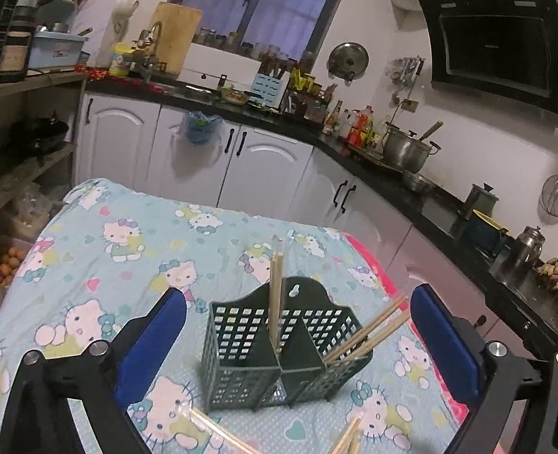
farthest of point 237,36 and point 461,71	point 237,36
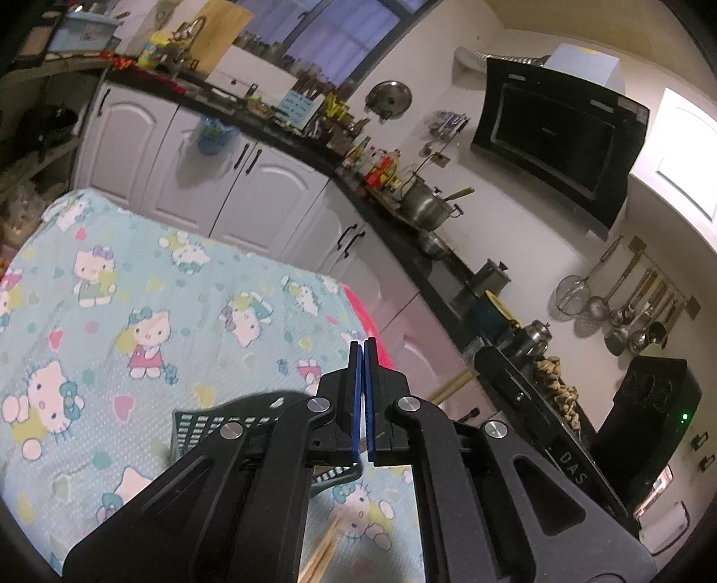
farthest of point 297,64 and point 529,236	point 297,64
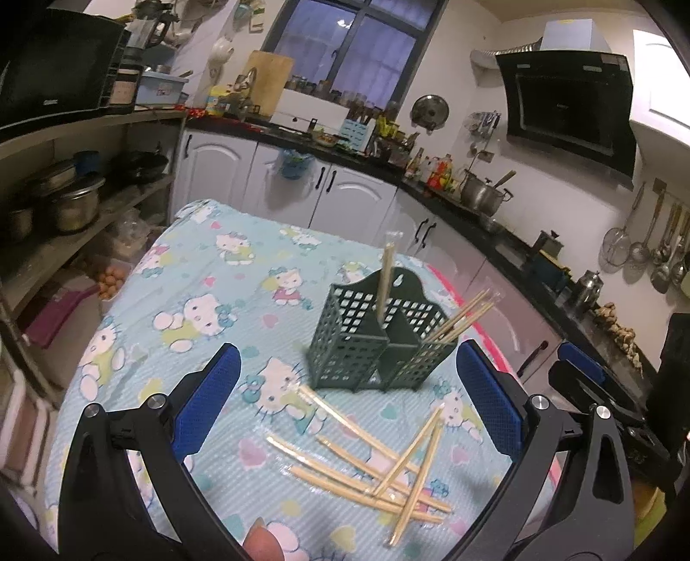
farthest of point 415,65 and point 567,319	point 415,65
